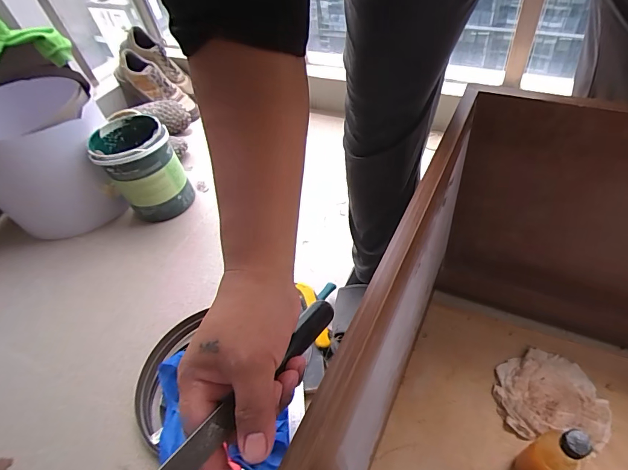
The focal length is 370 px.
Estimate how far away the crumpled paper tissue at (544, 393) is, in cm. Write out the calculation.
Opposite edges: (496, 403), (609, 403)
Physical span ≈ 19.8 cm
Apparent span = 609 − 496 = 113 px
Distance from the camera = focal length × physical span / apparent span = 370 × 19.8 / 113 = 64.8 cm
